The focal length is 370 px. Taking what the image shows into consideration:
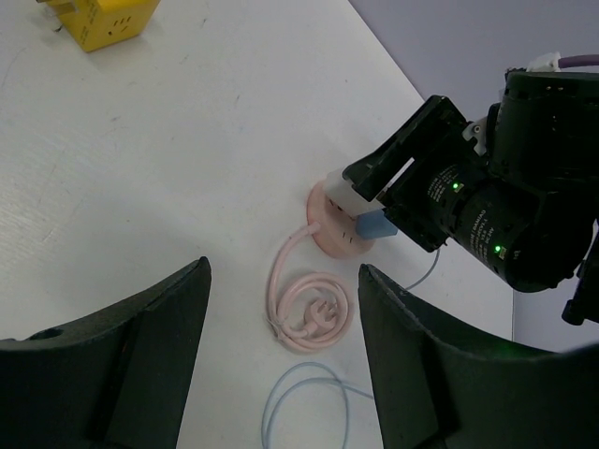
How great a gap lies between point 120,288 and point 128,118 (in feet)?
0.475

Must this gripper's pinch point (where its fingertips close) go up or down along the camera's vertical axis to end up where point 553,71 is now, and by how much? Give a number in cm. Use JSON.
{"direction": "up", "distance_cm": 9.5}

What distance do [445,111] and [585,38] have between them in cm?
42.5

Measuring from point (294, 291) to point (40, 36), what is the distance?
0.301 m

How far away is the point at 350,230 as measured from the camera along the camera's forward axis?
43.5 centimetres

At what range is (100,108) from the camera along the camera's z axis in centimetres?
29.9

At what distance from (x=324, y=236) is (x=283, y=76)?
20.4 cm

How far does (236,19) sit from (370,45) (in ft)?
0.877

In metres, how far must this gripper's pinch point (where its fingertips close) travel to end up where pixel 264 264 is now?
0.234

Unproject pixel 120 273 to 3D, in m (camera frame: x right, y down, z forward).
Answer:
(-0.140, 0.037, 0.287)

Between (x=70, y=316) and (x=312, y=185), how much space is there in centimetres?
28.3

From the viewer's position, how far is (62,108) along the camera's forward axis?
0.920ft

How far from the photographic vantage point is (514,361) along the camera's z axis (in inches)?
1.68

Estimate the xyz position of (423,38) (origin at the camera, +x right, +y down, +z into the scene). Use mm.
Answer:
(206, -309, 596)

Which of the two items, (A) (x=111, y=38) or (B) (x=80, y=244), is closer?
(B) (x=80, y=244)

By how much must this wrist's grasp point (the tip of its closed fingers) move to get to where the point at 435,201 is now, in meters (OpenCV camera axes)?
(0.105, -0.036, 0.115)

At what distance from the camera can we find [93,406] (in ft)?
0.219

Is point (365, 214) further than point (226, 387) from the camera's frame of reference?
Yes

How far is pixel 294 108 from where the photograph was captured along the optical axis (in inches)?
17.74

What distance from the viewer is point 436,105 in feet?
0.907

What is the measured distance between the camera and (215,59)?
385 millimetres

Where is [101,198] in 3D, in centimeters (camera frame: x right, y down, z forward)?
(-15.5, -2.2, 28.8)

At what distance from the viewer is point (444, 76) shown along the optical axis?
2.100 feet

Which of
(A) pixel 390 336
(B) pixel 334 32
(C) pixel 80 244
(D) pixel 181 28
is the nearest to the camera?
(A) pixel 390 336

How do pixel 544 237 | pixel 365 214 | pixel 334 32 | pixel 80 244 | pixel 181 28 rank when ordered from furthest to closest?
pixel 334 32
pixel 365 214
pixel 181 28
pixel 80 244
pixel 544 237

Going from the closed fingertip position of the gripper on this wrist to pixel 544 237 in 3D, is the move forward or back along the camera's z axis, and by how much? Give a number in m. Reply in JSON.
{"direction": "forward", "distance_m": 0.047}

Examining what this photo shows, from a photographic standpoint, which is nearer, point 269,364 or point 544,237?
point 544,237
